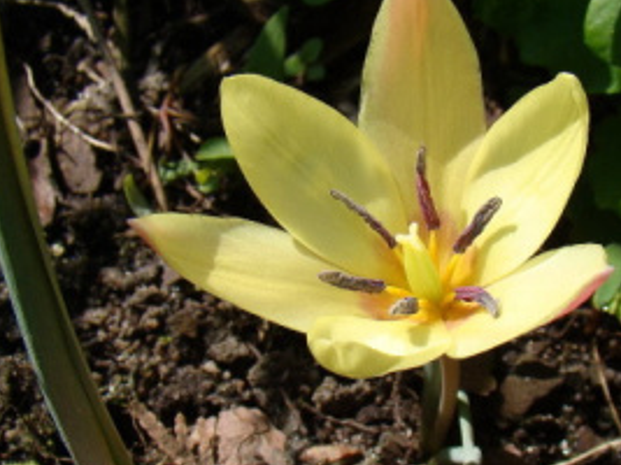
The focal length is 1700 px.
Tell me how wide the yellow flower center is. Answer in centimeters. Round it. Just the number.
3
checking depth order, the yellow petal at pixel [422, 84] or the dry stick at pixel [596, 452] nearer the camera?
yellow petal
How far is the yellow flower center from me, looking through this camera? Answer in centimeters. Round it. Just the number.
26
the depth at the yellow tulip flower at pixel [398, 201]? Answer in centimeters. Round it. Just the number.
26
